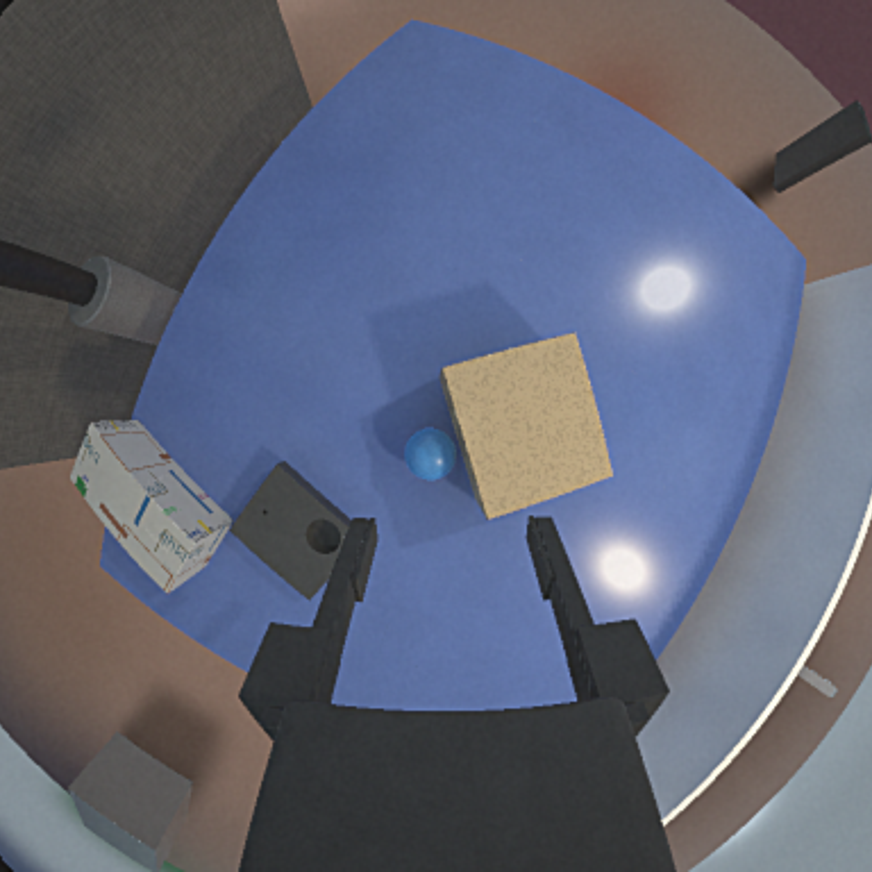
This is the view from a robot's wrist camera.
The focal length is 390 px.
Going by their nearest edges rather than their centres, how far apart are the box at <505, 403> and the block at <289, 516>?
10.7 centimeters.
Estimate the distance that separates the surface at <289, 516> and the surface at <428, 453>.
14.1 centimeters.
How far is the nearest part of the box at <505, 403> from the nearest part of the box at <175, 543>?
23.8 centimeters.
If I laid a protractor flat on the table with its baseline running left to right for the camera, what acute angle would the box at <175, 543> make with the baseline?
39°.
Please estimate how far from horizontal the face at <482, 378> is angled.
0°.
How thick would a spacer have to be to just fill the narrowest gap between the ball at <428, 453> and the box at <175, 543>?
18.9 centimeters.
